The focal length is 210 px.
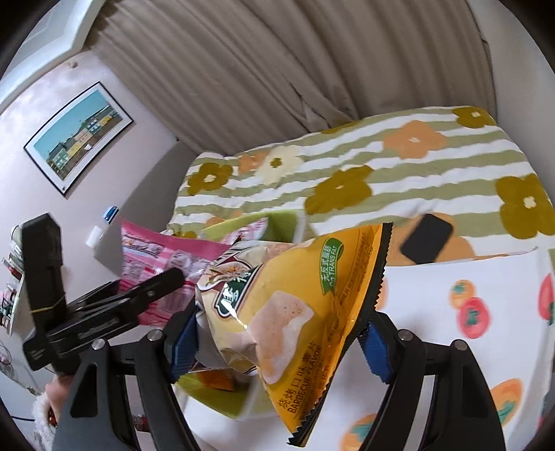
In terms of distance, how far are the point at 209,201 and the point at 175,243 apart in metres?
0.998

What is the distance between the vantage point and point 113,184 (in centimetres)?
105.8

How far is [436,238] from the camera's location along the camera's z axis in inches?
18.33

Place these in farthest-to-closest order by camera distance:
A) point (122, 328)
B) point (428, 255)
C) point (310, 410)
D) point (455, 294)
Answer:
point (428, 255)
point (455, 294)
point (122, 328)
point (310, 410)

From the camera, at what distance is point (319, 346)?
79 millimetres

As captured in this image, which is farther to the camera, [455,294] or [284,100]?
[284,100]

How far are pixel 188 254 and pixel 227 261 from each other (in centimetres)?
9.0

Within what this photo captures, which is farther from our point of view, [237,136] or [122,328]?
[237,136]

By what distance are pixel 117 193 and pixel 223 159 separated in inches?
30.11

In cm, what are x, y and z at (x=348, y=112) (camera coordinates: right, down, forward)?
(40.9, -72.5, 104.3)

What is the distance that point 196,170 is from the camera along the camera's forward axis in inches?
50.86

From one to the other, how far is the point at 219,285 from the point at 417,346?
0.091 m

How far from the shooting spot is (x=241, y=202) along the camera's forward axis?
107.6 centimetres

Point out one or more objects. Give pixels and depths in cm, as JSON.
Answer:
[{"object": "yellow barbecue bag", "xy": [298, 298], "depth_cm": 8.4}]

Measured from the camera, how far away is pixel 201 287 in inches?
3.75

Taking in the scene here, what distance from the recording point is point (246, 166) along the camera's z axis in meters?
1.248

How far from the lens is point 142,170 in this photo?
122.3 centimetres

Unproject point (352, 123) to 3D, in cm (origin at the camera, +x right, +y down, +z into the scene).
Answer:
(39.2, -59.5, 95.1)
